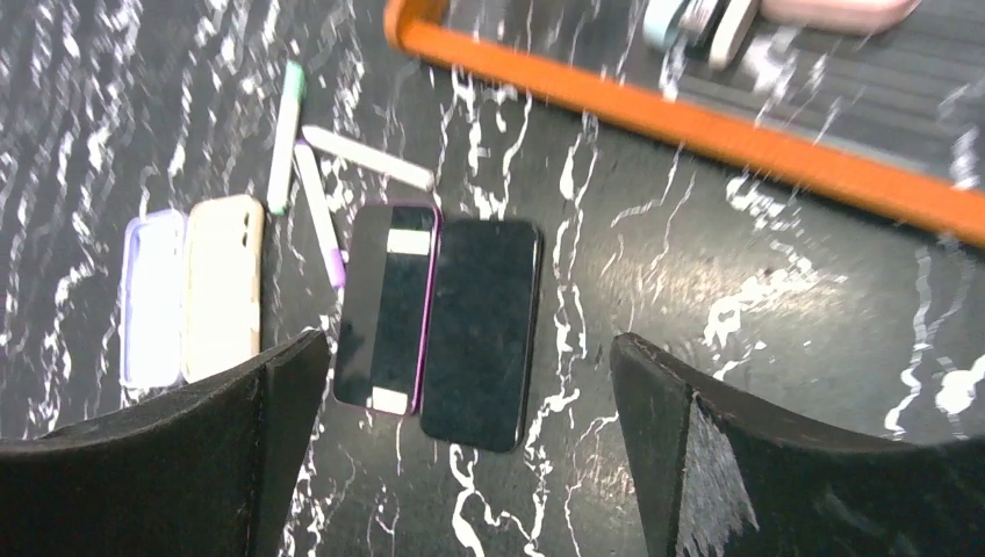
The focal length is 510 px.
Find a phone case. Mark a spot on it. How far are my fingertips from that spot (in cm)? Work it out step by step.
Where the fingertips would meet: pixel (466, 343), depth ≈ 14.9 cm
Phone case: pixel (152, 281), depth ≈ 45.4 cm
Forward = object depth - fingertip depth = 45.4 - 14.9 = 30.5 cm
Right of the fingertips ≈ -30.2 cm
Down from the fingertips ≈ -2.0 cm
Distance = √(forward² + right² + down²) = √(30.5² + (-30.2)² + (-2.0)²) = 43.0 cm
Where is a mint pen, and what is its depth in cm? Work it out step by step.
Location: (278, 186)
Opposite edges: (274, 213), (297, 63)
Apparent size = √((297 - 274)² + (213 - 63)²) = 152 px
Real size ≈ 12.6 cm
Distance = focal length · real size / apparent size = 510 · 12.6 / 152 = 42.3 cm
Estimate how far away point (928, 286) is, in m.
0.25
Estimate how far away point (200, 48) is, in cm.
46.7
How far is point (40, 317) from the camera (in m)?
0.51
